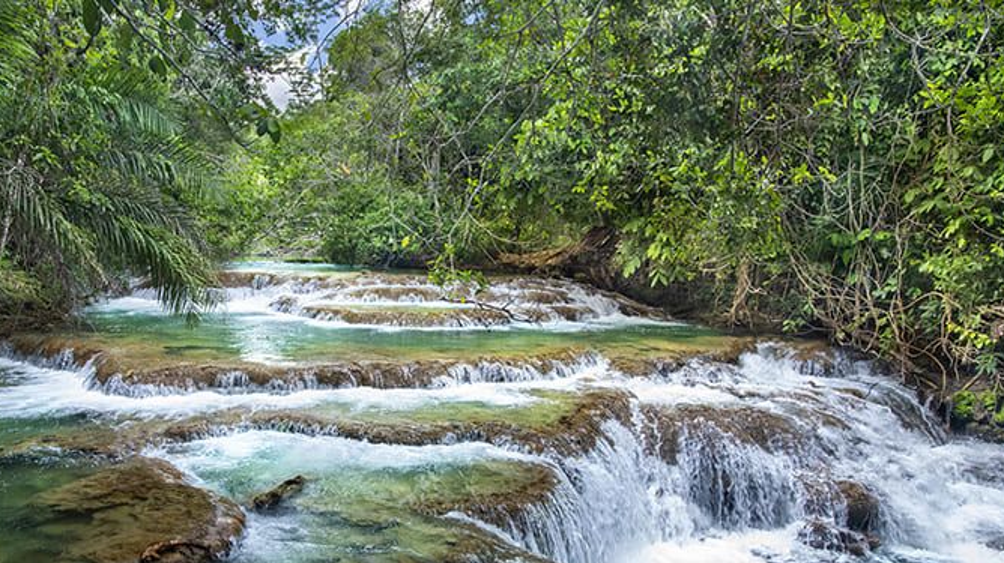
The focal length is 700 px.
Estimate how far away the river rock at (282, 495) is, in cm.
482.0
